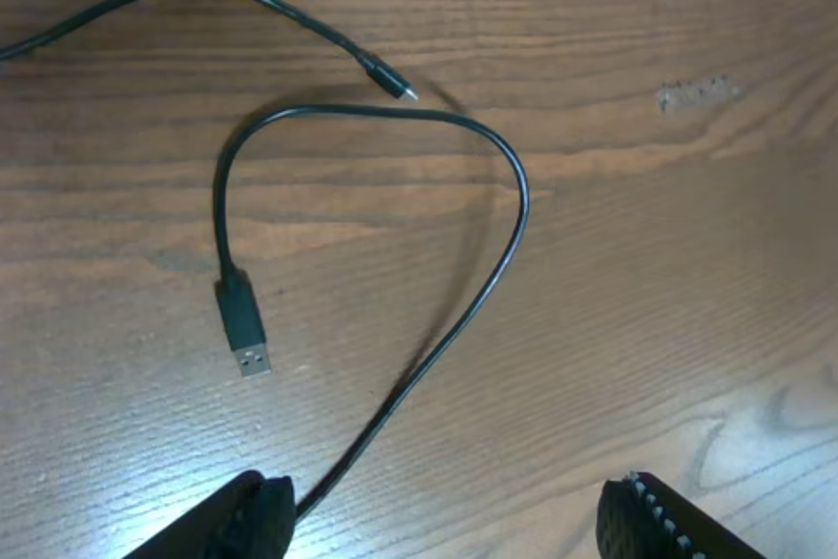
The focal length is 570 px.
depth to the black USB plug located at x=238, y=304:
9.6 inches
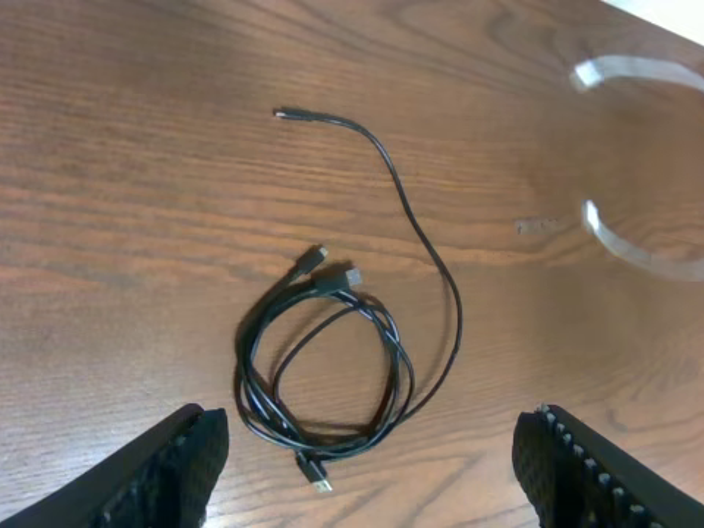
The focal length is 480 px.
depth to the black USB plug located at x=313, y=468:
14.3 inches
